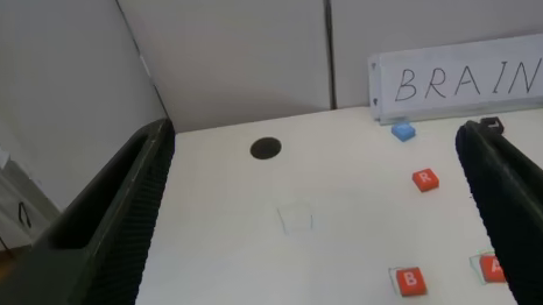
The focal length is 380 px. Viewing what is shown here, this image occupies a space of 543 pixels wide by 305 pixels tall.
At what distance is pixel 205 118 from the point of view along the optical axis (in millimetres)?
787

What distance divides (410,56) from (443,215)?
28.9 cm

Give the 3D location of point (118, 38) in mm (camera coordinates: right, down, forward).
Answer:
(-261, -194, 645)

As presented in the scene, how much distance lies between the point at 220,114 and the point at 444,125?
43.3 cm

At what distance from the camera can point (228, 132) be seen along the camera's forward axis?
75.6 cm

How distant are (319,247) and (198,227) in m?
0.20

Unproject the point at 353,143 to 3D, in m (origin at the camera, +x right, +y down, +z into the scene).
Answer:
(0.150, -0.016, 0.678)

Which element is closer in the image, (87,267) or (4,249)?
(87,267)

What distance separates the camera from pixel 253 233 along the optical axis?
0.58 meters

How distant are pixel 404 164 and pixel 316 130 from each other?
17.7 cm

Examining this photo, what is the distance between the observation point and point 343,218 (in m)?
0.57

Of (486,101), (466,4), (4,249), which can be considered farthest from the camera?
(4,249)

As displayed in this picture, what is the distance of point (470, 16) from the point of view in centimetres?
62.6

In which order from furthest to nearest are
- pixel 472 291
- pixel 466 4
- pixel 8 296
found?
pixel 466 4, pixel 472 291, pixel 8 296

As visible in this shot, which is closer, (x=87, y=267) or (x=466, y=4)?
(x=87, y=267)

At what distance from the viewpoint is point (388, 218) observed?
1.833 feet

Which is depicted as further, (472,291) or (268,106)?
(268,106)

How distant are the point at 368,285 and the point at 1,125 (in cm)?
47.8

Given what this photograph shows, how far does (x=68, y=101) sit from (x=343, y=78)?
458 mm

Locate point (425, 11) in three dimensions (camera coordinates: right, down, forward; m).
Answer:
(0.260, -0.238, 0.616)

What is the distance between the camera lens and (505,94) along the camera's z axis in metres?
0.67

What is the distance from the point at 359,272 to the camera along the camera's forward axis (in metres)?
0.51

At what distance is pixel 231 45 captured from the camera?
661 mm
